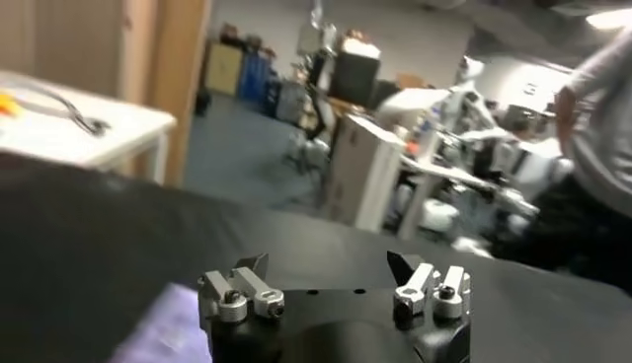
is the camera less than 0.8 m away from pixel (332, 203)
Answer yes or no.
No

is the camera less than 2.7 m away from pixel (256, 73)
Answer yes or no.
No

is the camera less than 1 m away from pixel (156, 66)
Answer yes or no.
No

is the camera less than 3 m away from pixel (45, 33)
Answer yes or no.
Yes

